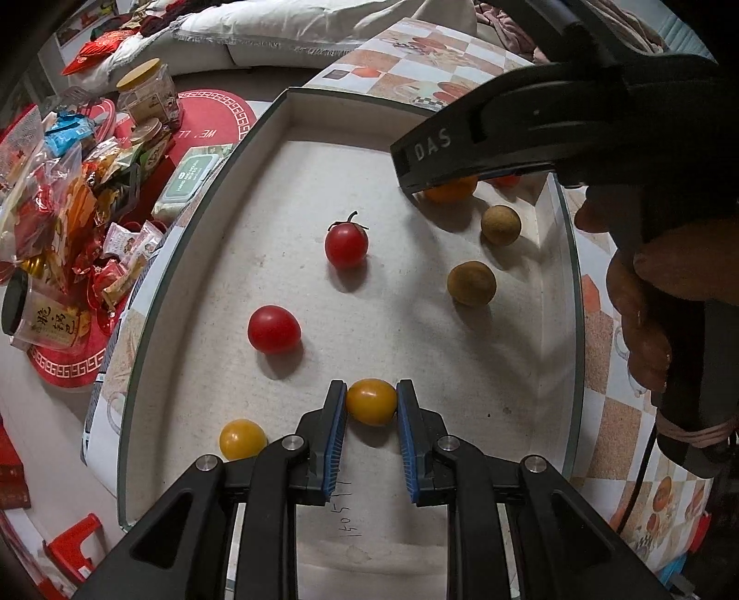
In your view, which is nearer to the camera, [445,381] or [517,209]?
[445,381]

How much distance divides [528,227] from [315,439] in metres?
0.193

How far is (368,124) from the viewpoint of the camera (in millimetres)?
176

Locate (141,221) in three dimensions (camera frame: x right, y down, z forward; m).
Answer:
(-0.344, -0.139, 0.303)

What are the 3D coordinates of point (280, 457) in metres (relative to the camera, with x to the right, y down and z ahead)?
(-0.025, 0.039, 0.068)

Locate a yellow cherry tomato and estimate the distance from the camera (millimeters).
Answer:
(370,400), 110 millimeters

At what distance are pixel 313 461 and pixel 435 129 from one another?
10.1 centimetres

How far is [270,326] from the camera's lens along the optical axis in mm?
116

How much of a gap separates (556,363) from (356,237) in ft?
0.429

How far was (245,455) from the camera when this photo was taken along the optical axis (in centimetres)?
10.3

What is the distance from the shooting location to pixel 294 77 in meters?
0.978

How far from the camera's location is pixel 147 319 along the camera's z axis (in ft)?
0.318

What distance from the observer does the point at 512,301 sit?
0.513 ft

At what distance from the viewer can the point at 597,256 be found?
185 mm

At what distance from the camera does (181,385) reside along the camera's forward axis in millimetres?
121

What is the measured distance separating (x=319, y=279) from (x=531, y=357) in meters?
0.128

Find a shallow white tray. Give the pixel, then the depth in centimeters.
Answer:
[287, 153], 17.2 centimeters

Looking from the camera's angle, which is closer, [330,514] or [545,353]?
[330,514]
